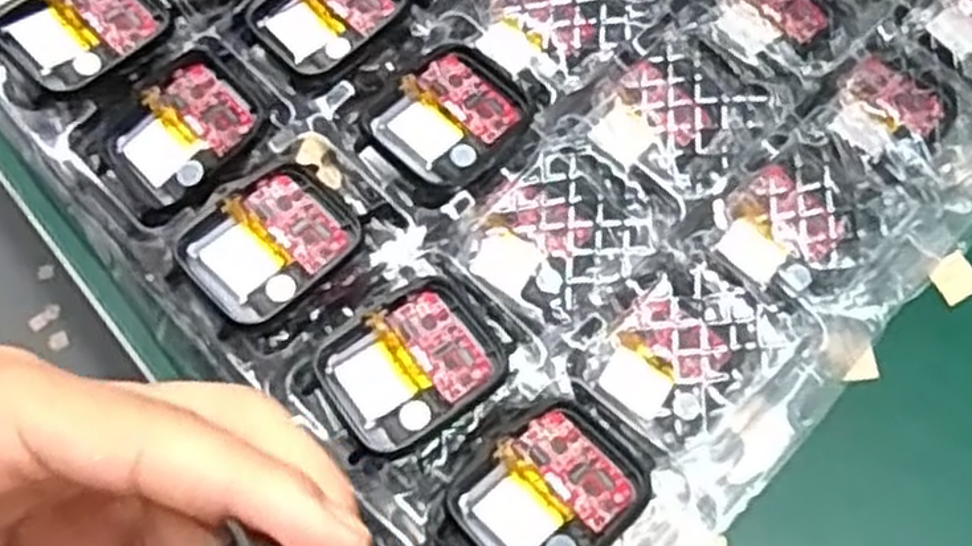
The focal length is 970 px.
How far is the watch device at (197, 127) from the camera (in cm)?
27.7
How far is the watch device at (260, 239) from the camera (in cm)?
26.1
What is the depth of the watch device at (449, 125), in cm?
28.2
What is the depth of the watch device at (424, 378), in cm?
24.8
